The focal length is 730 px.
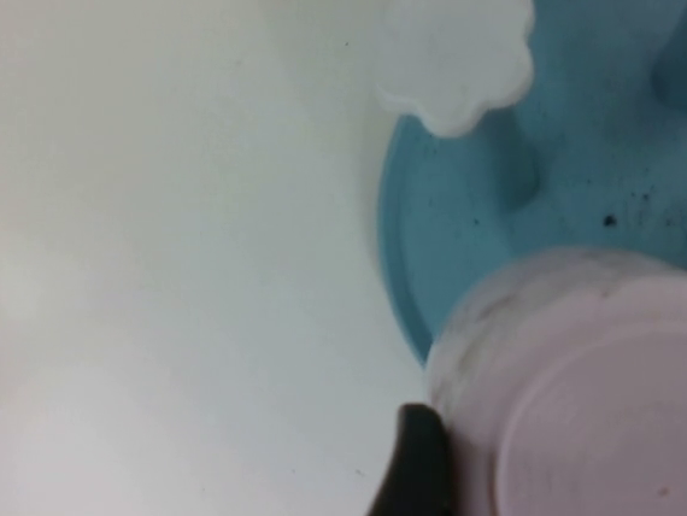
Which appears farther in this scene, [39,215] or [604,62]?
[39,215]

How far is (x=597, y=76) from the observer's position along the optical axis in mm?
265

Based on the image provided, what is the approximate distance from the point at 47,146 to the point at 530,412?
0.30 metres

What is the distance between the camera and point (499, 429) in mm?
106

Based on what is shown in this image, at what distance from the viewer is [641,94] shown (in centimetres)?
26.0

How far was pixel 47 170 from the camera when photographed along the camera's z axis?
0.34 metres

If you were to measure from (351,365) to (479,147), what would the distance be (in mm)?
98

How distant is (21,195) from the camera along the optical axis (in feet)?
1.14

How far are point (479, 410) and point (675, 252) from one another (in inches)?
6.89

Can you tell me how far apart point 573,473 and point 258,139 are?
232 millimetres

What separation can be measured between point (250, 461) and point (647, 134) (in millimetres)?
196

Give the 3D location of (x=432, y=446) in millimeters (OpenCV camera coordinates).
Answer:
(12, 25, 98)

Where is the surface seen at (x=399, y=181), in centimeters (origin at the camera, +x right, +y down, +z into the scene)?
(2.2, -3.0, 28.4)

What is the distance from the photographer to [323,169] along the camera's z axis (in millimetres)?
300

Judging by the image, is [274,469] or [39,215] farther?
[39,215]

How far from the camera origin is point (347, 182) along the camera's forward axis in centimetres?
29.7

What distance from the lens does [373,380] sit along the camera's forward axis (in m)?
0.29

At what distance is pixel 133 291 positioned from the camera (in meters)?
0.32

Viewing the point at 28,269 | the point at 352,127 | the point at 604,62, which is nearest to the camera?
the point at 604,62

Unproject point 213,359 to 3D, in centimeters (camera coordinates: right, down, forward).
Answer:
(-5.4, 4.3, 30.8)

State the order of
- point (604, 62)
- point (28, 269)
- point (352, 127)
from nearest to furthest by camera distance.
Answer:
point (604, 62) → point (352, 127) → point (28, 269)

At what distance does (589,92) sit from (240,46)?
5.77 inches
